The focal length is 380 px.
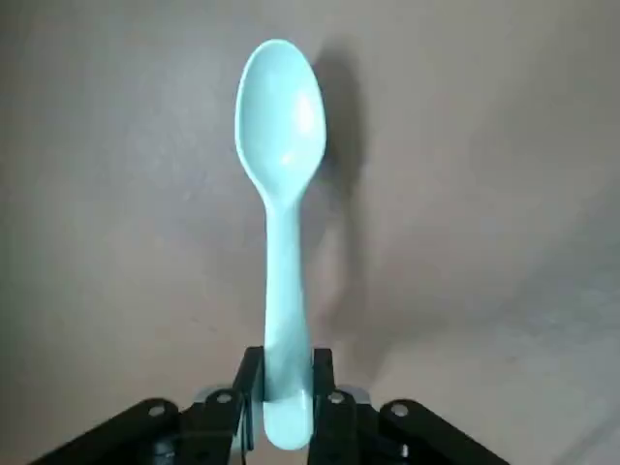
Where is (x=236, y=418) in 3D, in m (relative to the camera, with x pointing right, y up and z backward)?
(-0.020, -0.050, -0.101)

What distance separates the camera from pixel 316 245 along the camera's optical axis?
174 mm

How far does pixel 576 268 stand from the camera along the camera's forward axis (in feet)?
0.492

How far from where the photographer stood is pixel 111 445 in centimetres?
8.8

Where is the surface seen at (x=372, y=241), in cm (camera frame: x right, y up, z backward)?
(2.7, -0.3, -16.7)

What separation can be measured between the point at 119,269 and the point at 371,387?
15.1 centimetres

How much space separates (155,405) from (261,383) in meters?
0.039

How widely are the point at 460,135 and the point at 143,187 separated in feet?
0.491

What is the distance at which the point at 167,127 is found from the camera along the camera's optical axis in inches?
6.89

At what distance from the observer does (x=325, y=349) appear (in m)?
0.144

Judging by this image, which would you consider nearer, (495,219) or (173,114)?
(495,219)

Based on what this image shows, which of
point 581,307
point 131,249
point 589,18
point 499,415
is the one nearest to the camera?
point 589,18

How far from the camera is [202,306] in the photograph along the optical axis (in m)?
0.202

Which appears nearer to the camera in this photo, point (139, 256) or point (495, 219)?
point (495, 219)

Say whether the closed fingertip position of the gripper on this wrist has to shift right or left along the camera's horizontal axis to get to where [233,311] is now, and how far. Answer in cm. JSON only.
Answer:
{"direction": "left", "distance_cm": 3.2}

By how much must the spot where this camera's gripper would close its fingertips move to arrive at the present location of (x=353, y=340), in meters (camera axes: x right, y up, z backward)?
(0.029, 0.002, -0.030)

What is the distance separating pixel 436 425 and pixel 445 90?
115 millimetres

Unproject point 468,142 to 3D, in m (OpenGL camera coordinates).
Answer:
(0.061, 0.035, -0.145)

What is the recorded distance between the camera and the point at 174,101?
17.0 centimetres

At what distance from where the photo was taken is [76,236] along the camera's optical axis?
0.209 metres

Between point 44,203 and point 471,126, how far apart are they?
8.71 inches

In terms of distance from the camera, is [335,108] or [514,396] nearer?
[335,108]

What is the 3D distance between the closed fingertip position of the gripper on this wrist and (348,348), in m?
0.042

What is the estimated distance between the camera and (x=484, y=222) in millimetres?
153

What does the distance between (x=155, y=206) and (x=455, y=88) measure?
14.8 cm

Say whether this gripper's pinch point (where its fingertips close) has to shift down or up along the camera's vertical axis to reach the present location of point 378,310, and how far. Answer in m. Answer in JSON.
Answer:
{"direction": "up", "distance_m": 0.019}

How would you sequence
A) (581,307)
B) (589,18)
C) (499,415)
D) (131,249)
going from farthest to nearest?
(131,249), (499,415), (581,307), (589,18)
